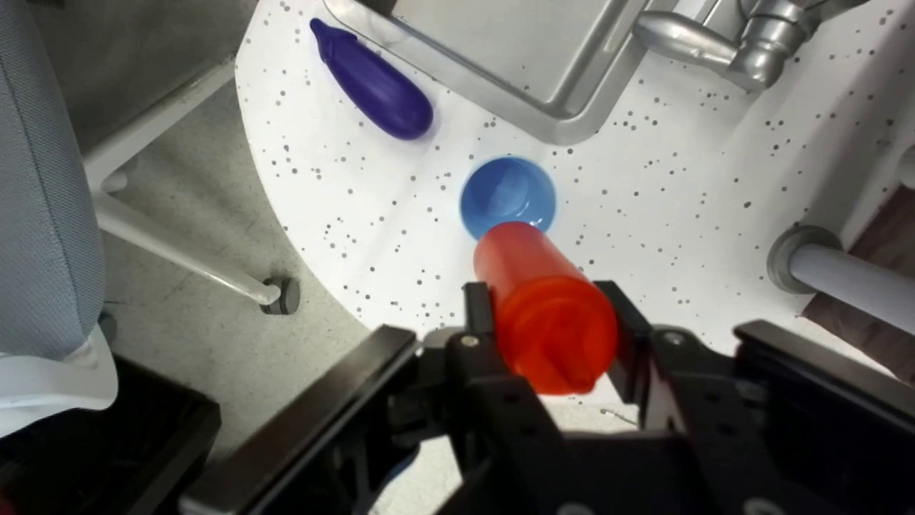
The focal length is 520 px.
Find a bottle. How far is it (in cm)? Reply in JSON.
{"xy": [557, 332], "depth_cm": 14.1}
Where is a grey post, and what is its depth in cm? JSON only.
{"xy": [851, 283], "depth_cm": 27.9}
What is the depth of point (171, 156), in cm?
86.3
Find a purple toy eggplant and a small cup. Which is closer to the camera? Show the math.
Purple toy eggplant: pixel (375, 90), depth ~ 28.5 cm
Small cup: pixel (510, 187), depth ~ 25.1 cm
Comparison: 25.1 < 28.5
Closer to the camera: small cup
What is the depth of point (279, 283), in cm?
90.2
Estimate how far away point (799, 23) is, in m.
0.243
